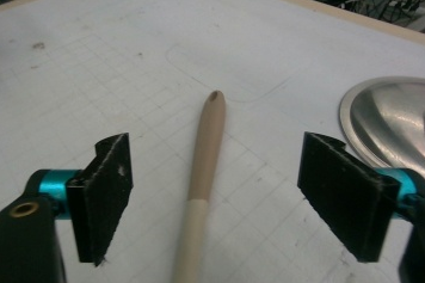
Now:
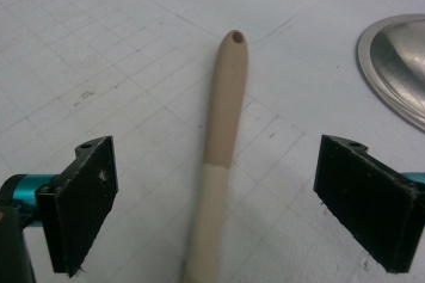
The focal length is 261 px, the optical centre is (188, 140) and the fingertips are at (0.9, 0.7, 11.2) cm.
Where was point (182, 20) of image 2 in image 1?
[195, 82]
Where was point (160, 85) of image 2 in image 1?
[174, 135]
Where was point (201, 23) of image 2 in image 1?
[210, 84]
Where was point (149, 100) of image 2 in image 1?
[166, 148]
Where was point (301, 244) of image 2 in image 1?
[273, 268]
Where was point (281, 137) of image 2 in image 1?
[266, 181]
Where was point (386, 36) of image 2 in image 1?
[367, 95]
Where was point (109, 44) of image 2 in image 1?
[138, 102]
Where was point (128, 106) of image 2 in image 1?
[149, 152]
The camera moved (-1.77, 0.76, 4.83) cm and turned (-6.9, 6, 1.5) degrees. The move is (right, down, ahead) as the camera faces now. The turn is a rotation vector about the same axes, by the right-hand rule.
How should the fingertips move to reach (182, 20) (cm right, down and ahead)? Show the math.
Match in image 1: (195, 82)
Lens distortion: small
Without the rotation = (195, 82) rotated by (6.9, -6, -1.5) degrees = (165, 48)
Parallax in y = 48 - 20 = 28 px
Pixels from centre = 48 - 140 = -92 px
Depth = (focal length * move down - pixels from centre * move ahead) / parallax = (261 * 0.76 - (-92) * 4.83) / 28 = (198.36 - (-444.36)) / 28 = 642.72 / 28 = 23.0 cm
Right of the camera = (x - centre x) * depth / focal length = (182 - 188) * 23.0 / 261 = -0.5 cm
Down from the camera = (y - centre y) * depth / focal length = (20 - 140) * 23.0 / 261 = -10.6 cm
From the fingertips = (right, down, depth) - fingertips = (-0.5, -10.6, 23.0) - (0.9, 0.7, 11.2) = (-1.4, -11.3, 11.8) cm
Between the fingers? no
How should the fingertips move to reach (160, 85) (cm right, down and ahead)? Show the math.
Match in image 1: (174, 135)
Lens distortion: small
Without the rotation = (174, 135) rotated by (6.9, -6, -1.5) degrees = (145, 104)
Parallax in y = 104 - 85 = 19 px
Pixels from centre = 104 - 140 = -36 px
Depth = (focal length * move down - pixels from centre * move ahead) / parallax = (261 * 0.76 - (-36) * 4.83) / 19 = (198.36 - (-173.88)) / 19 = 372.24 / 19 = 19.6 cm
Right of the camera = (x - centre x) * depth / focal length = (160 - 188) * 19.6 / 261 = -2.1 cm
Down from the camera = (y - centre y) * depth / focal length = (85 - 140) * 19.6 / 261 = -4.1 cm
From the fingertips = (right, down, depth) - fingertips = (-2.1, -4.1, 19.6) - (0.9, 0.7, 11.2) = (-3.0, -4.8, 8.4) cm
Between the fingers? no
